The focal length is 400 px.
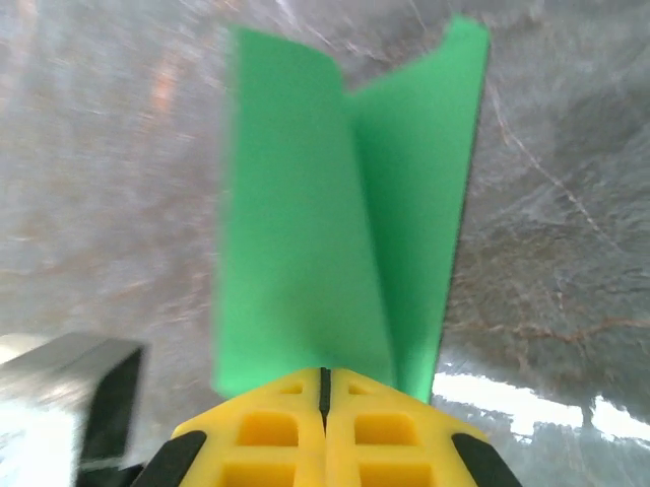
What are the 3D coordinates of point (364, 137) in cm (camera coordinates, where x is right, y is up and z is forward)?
(0.9, 2.7, 10.4)

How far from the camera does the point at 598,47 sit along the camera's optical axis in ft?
0.245

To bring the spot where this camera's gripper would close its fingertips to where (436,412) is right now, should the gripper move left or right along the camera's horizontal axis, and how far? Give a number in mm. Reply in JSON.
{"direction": "right", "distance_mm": 19}

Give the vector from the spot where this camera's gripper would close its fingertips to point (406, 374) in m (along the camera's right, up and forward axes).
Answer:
(0.022, -0.003, 0.018)

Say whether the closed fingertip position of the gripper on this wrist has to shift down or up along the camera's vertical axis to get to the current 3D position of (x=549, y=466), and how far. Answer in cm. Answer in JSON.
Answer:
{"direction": "down", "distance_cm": 2.0}

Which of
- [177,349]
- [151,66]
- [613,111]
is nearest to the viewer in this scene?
[613,111]

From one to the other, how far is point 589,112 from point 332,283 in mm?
62

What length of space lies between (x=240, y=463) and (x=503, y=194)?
7.5cm

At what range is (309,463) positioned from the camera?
56 millimetres

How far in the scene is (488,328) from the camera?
9.7 cm

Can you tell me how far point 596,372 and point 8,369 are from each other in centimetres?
13.4

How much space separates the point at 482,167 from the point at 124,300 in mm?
179

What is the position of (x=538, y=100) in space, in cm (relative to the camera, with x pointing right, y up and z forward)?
(4.4, 2.9, 8.2)

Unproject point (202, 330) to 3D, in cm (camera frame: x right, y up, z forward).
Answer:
(-5.3, -3.7, 16.4)

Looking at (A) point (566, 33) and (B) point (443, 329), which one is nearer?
(A) point (566, 33)

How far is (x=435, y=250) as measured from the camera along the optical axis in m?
0.100

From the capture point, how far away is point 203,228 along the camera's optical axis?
0.494ft

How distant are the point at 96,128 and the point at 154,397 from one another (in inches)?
5.24

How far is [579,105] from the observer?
0.078 m

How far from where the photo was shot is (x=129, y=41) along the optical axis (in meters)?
0.153

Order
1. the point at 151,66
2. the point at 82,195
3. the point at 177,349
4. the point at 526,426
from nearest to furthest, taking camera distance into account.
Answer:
the point at 526,426
the point at 151,66
the point at 177,349
the point at 82,195

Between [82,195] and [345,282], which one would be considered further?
[82,195]

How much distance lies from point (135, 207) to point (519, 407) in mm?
163

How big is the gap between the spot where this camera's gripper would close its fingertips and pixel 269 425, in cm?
2.4

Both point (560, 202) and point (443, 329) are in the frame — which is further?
point (443, 329)

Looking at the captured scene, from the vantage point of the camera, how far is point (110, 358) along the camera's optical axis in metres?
0.109

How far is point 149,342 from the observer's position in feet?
0.626
